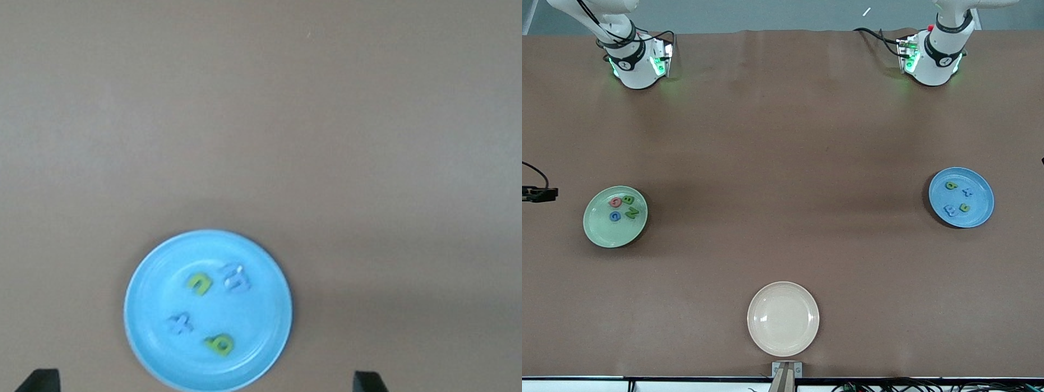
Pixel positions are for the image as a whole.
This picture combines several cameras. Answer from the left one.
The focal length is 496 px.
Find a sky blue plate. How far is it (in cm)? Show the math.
Pixel: (259, 316)
Edge pixels: (148, 371), (267, 253)
Size in the image = √((267 - 148)² + (371 - 253)²) = 168 px
Real size ≈ 20.2 cm
Depth = focal length · real size / size in the image = 496 · 20.2 / 168 = 59.6 cm
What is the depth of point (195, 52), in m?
0.598
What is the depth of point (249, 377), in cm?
59.8
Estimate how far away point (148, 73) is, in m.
0.599
